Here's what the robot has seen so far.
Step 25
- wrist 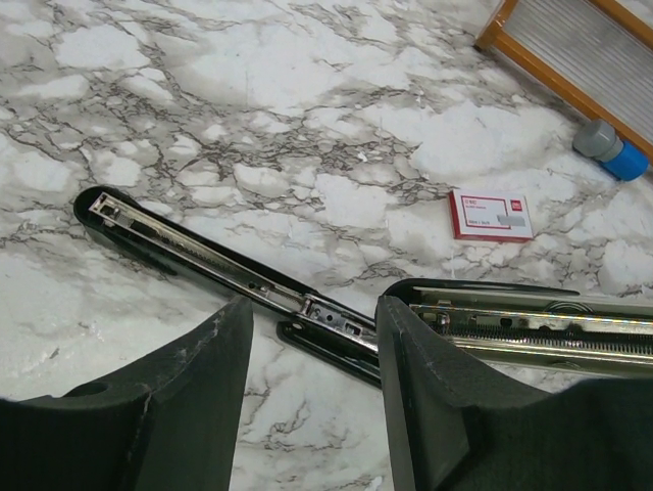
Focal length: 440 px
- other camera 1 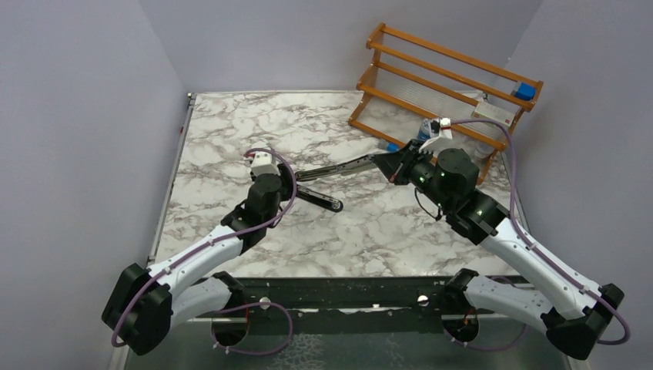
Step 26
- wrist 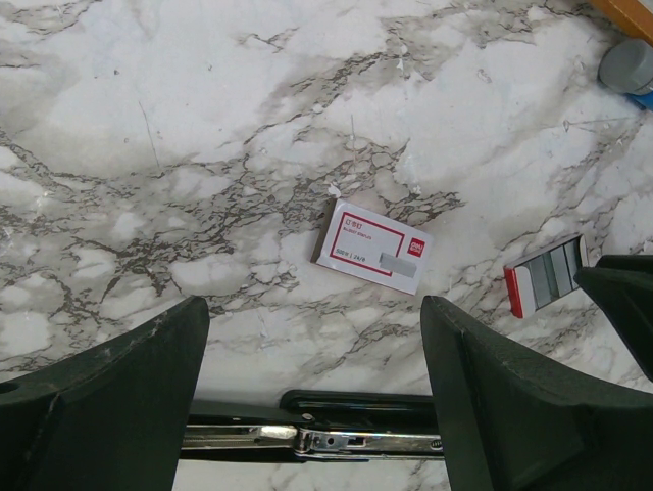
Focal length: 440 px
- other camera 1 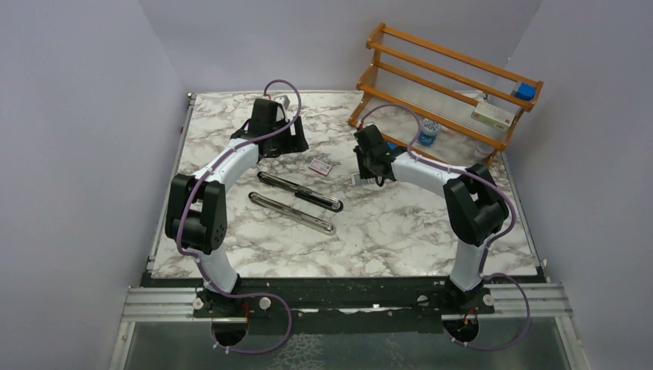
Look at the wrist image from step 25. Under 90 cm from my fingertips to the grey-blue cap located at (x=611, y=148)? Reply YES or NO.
YES
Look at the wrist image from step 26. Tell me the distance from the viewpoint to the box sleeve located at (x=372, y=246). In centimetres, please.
about 25.9 cm
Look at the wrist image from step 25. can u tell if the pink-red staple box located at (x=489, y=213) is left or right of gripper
right
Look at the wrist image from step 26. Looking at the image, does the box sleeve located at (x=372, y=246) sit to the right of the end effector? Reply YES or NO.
YES
